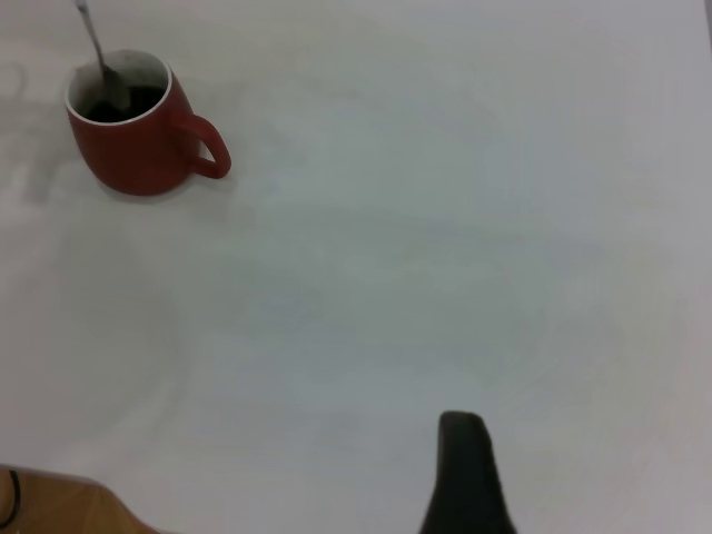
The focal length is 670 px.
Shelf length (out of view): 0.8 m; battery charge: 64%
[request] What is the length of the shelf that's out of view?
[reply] The shelf is 0.8 m long.
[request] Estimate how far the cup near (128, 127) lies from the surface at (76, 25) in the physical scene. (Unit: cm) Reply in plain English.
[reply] Estimated: 24.3 cm.
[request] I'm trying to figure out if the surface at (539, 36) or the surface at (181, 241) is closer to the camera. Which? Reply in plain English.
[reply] The surface at (181, 241), I think.
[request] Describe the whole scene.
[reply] A red mug with a pale inside and a spoon standing in it sits near the upper left of a mostly bare, pale surface. A dark finger-like shape, probably part of the gripper, pokes in from the bottom edge. A brown area with a thin dark cord-like curve shows in the lower left corner.
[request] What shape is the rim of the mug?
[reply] Round, like a circle
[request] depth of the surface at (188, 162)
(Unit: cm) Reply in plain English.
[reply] It's about 55.7 cm away.
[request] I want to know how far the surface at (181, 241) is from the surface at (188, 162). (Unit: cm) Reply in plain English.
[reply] Roughly 6.7 cm.
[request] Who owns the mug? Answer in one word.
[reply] Unknown
